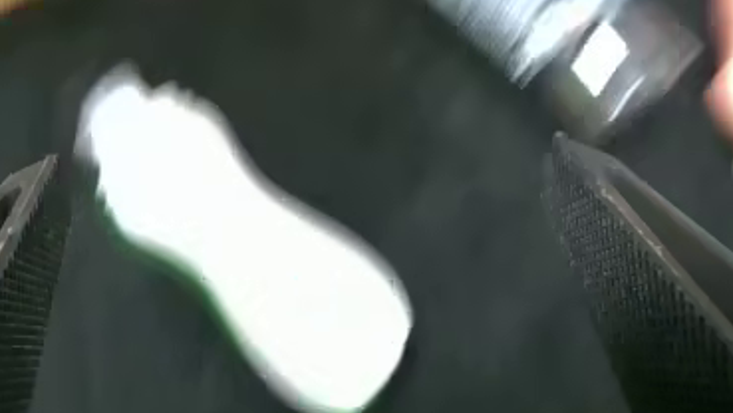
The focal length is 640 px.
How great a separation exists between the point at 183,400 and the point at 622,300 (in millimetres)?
178

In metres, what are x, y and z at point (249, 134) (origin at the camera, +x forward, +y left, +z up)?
(0.249, 0.046, 0.029)

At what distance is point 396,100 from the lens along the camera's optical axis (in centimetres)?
26.2

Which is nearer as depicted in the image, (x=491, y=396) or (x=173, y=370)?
(x=173, y=370)

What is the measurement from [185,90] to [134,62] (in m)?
0.024

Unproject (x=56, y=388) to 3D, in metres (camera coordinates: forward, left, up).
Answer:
(0.225, 0.115, -0.068)

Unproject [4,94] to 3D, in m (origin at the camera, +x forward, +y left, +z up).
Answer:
(0.231, 0.142, 0.044)

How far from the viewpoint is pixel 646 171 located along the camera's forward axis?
0.916 feet

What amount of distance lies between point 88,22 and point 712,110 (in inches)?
10.08

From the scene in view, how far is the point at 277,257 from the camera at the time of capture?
212 mm

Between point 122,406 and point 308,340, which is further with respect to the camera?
point 122,406

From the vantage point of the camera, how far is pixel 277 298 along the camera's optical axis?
0.209 metres

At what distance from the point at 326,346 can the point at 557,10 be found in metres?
0.143

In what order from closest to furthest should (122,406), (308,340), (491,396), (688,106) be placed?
(308,340)
(122,406)
(491,396)
(688,106)

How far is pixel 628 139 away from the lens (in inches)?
10.99

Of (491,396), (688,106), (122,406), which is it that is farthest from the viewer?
(688,106)

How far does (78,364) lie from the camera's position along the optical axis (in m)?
0.228

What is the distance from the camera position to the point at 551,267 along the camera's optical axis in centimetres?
26.7

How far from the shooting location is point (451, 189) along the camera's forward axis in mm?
262

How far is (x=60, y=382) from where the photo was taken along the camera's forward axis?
0.226 metres

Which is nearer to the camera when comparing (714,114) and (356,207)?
(356,207)

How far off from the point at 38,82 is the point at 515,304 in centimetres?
20.6

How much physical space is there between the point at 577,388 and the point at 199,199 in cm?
16.2
